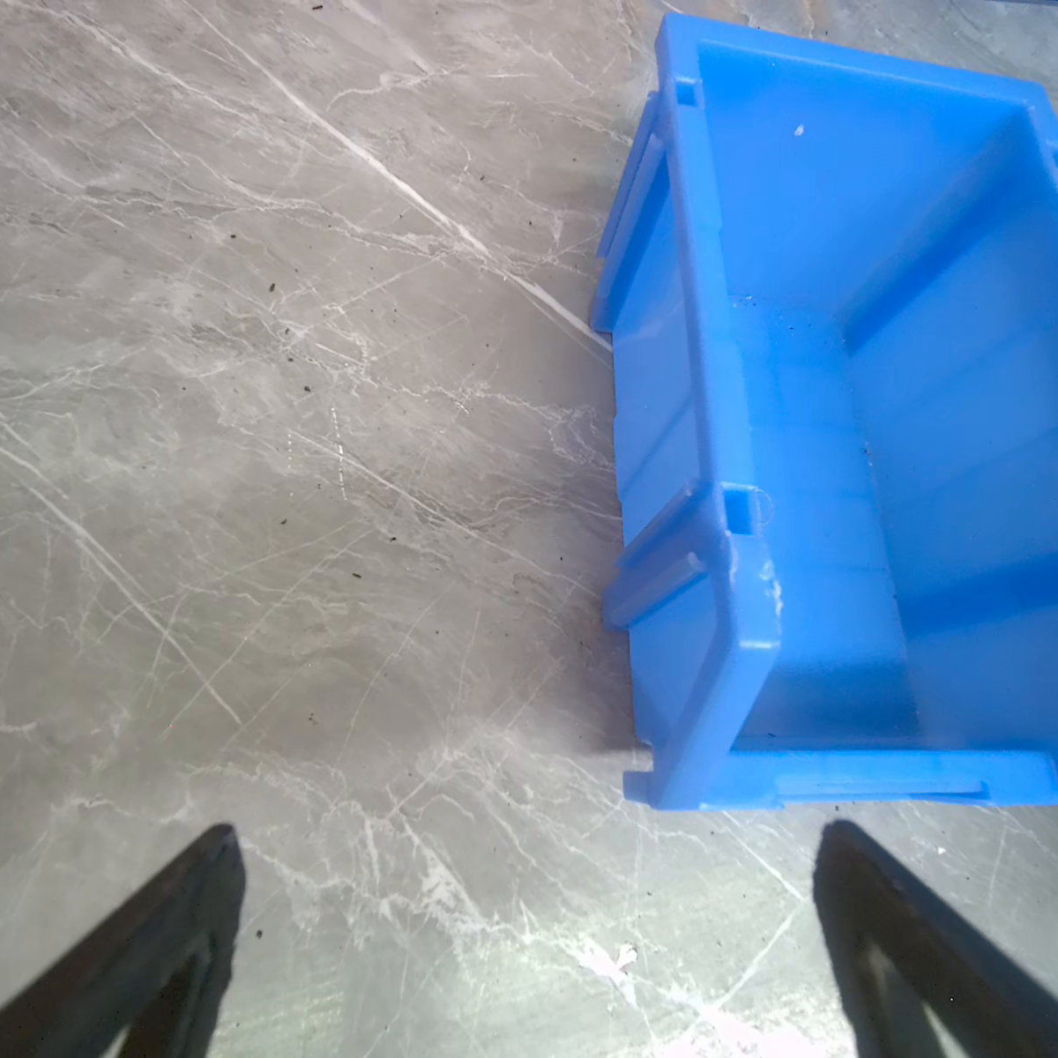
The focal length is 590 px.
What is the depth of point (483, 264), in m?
0.294
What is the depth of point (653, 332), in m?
0.222
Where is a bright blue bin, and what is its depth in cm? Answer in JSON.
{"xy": [928, 597], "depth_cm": 25.2}
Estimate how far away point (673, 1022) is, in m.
0.205
